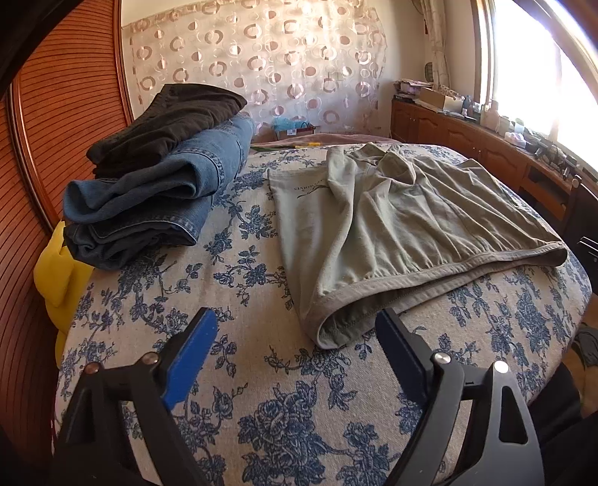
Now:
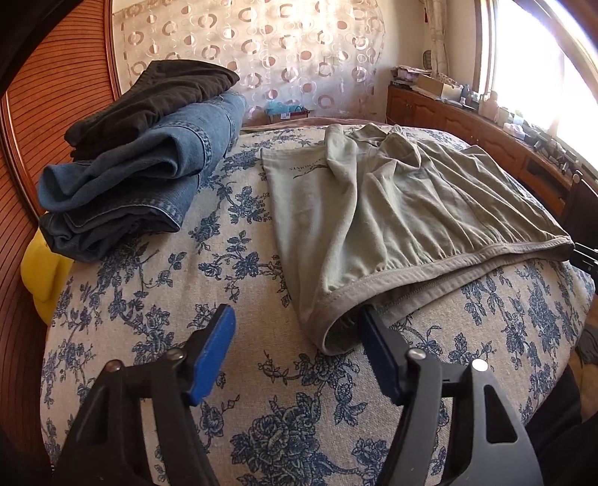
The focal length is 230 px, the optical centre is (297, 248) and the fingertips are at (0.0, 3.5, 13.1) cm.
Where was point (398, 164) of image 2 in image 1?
[392, 183]
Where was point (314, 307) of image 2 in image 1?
[310, 308]
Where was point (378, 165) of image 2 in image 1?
[374, 184]
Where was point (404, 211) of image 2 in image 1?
[396, 226]
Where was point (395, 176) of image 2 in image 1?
[390, 194]
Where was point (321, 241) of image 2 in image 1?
[320, 254]
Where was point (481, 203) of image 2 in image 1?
[472, 215]
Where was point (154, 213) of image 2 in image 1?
[174, 229]
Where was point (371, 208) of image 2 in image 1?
[365, 225]
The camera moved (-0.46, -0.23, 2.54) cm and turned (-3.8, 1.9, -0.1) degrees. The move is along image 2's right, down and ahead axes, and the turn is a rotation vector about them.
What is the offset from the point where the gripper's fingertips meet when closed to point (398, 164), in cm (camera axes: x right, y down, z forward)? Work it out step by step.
Same point in image 1: (392, 183)
Lens distortion: too large to triangulate
Depth by eye ~ 22.0 cm
Right of the camera ~ 10.9 cm
Down from the camera ~ -9.0 cm
Offset = (right, down, depth) - fingertips = (10.9, -9.0, 22.0) - (0.0, 3.5, 13.1) = (10.9, -12.5, 8.9) cm
If I closed now, would that point be between the fingertips? no
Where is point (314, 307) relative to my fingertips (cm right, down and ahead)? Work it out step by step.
Same point in image 1: (310, 308)
Lens distortion: small
Corrected for the turn = (310, 308) rotated by (3.8, -1.9, 0.1) degrees = (302, 292)
Parallax in y = 292 - 307 = -15 px
Pixels from centre = 292 - 248 = 44 px
Depth = (focal length * move down - pixels from centre * move ahead) / parallax = (230 * (-0.23) - 44 * 2.54) / (-15) = (-52.9 - 111.76) / (-15) = -164.66 / (-15) = 11.0 cm
Right of the camera = (x - centre x) * depth / focal length = (314 - 297) * 11.0 / 230 = 0.8 cm
Down from the camera = (y - centre y) * depth / focal length = (307 - 248) * 11.0 / 230 = 2.8 cm
Offset = (right, down, depth) - fingertips = (0.8, 2.8, 11.0) - (0.0, 3.5, 13.1) = (0.8, -0.7, -2.1) cm
If I closed now, would that point be between the fingertips? maybe
